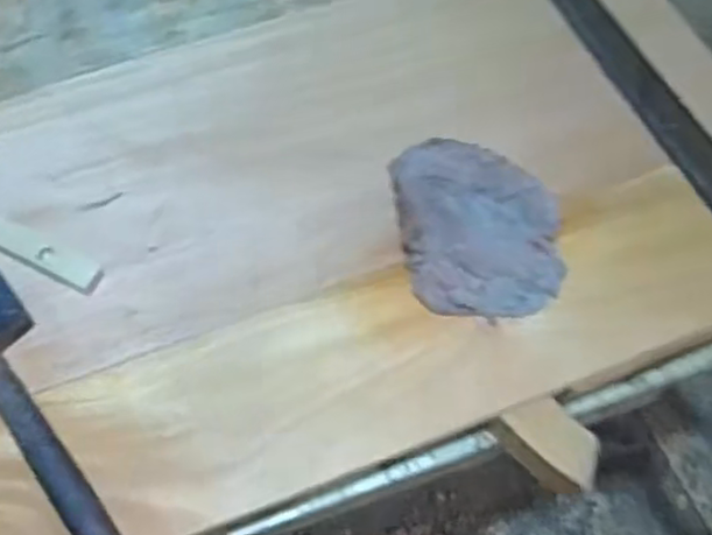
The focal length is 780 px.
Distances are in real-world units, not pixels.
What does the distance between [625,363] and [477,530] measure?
821mm

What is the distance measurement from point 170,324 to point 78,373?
88 millimetres

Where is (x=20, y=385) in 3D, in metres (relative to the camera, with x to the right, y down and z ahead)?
(-0.275, 0.096, 0.611)

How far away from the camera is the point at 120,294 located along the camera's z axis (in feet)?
2.198

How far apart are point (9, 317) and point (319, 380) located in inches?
10.45

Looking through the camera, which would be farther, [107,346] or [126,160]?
[126,160]

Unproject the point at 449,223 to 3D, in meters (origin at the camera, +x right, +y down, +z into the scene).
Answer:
(0.079, -0.040, 0.712)

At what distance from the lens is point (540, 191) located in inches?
28.67

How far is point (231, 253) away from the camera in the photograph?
2.276 feet

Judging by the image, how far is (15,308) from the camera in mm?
632

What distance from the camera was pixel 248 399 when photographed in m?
0.651

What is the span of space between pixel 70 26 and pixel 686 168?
670mm

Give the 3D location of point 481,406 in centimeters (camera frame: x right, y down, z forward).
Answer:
(10.0, 11.4, 66.6)

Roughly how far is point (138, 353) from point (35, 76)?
389 millimetres

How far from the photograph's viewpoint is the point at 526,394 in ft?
2.222

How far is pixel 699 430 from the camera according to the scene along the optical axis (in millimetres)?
1537

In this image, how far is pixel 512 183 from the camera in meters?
0.736

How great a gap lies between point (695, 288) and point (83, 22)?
693mm

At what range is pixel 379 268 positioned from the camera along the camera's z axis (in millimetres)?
696
